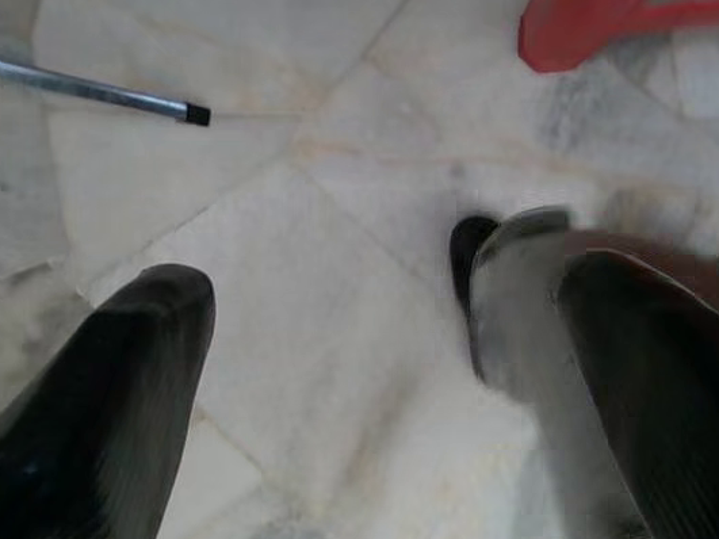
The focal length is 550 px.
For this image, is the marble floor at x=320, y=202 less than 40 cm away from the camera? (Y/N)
N.
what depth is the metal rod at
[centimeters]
50.8 cm.
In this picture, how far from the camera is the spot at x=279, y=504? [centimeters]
69.7 cm.
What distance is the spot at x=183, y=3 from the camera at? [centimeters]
63.4 cm.
